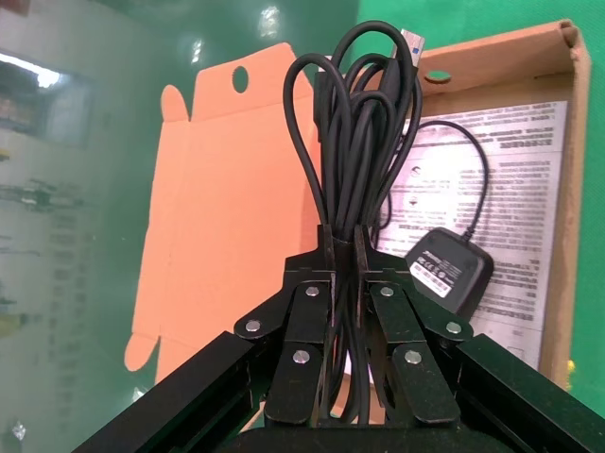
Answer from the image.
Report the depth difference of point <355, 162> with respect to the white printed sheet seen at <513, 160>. -4 in
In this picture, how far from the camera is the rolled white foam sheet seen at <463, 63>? I don't see any rolled white foam sheet in this image.
